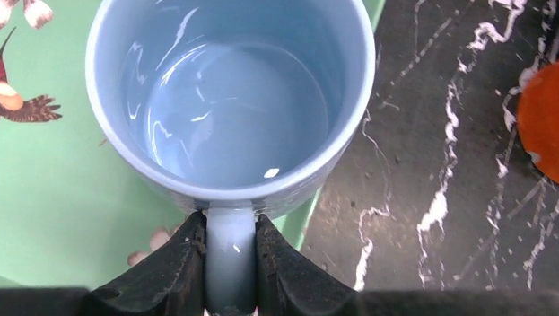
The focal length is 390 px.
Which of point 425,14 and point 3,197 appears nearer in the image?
point 3,197

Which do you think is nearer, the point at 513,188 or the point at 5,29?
the point at 5,29

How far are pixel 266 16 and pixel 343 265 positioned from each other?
0.16 meters

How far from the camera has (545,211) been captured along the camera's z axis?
266 millimetres

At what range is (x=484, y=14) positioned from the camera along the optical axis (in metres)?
0.28

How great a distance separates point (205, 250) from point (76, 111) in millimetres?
165

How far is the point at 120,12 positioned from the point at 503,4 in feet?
0.87

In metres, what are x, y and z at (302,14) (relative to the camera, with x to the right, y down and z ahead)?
(0.008, -0.052, 0.146)

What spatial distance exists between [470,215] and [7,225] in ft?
0.95

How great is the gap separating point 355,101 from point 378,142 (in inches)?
5.70

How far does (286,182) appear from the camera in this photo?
112 mm

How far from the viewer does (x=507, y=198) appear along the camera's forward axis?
10.40 inches

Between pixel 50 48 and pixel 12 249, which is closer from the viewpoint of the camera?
pixel 12 249

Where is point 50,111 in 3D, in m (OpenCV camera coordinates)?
(-0.144, -0.029, 0.231)

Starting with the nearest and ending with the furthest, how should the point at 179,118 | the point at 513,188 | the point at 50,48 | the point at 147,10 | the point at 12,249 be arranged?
the point at 147,10
the point at 179,118
the point at 12,249
the point at 50,48
the point at 513,188

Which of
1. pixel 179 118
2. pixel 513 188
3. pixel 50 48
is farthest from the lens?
pixel 513 188

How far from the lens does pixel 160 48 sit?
0.15m

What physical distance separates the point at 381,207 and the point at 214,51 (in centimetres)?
14.9

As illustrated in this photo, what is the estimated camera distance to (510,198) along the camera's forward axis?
0.868ft

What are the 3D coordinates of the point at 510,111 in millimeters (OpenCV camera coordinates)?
(151, -30, 273)

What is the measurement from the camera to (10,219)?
219 millimetres

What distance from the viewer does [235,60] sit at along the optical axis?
6.51 inches

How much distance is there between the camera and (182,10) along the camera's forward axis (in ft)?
0.48
